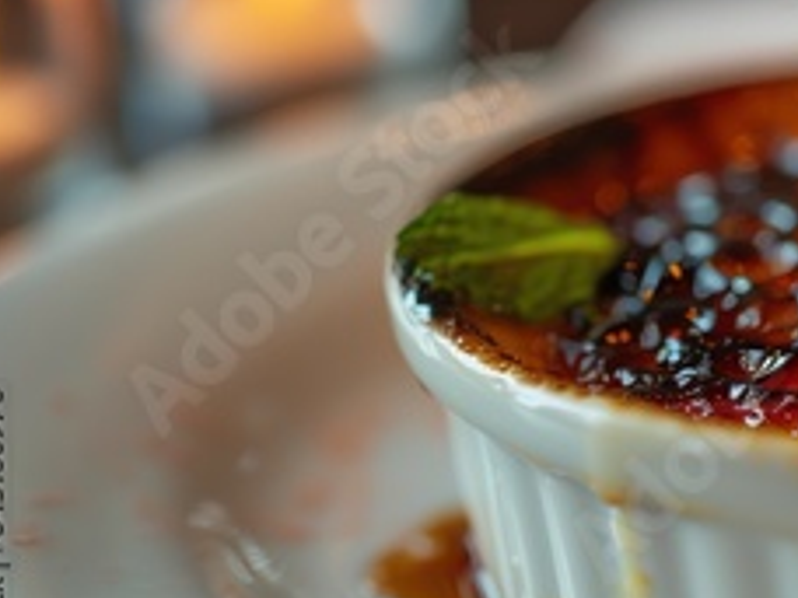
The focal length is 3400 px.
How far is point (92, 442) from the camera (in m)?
0.328
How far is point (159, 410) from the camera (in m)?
0.339
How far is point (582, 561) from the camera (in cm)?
28.0
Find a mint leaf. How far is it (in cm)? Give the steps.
Pixel: (505, 253)
Edge pixels: (397, 239), (610, 267)
Size in pixels = √((610 - 397)² + (267 - 239)²) = 215 px
True size ≈ 1.9 cm
Depth = focal length × true size / size in pixels = 3400 × 1.9 / 215 = 30.0 cm
